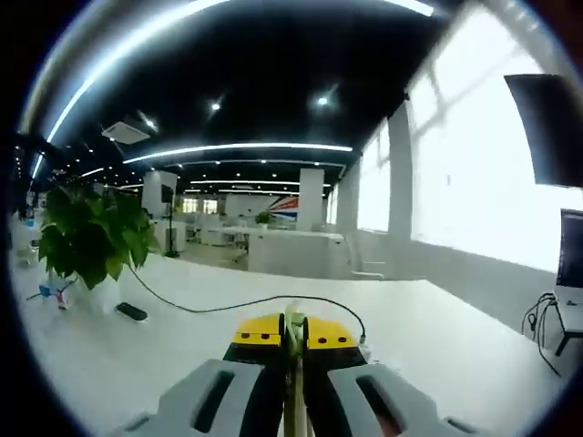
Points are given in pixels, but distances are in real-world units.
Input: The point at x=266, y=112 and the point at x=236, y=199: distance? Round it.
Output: Somewhere around 2.6 m.
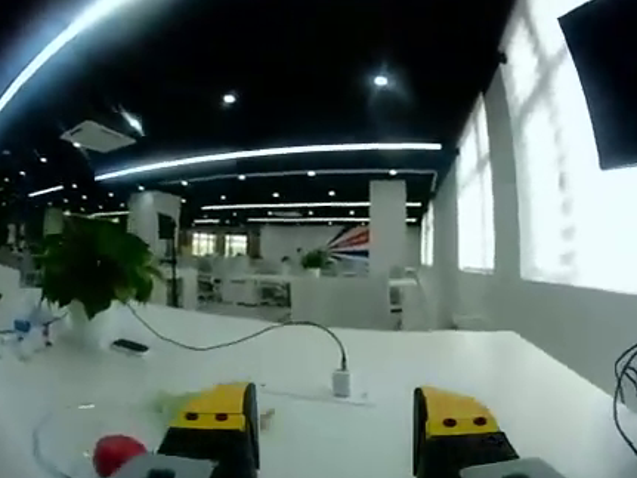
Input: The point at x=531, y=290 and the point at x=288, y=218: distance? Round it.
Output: Somewhere around 4.5 m.
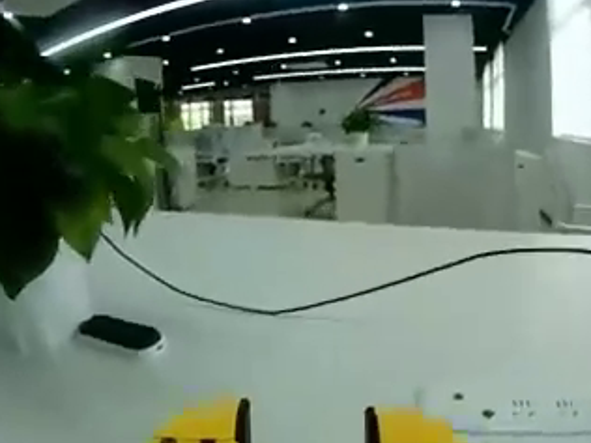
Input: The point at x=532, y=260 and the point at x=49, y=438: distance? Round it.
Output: Somewhere around 0.7 m.
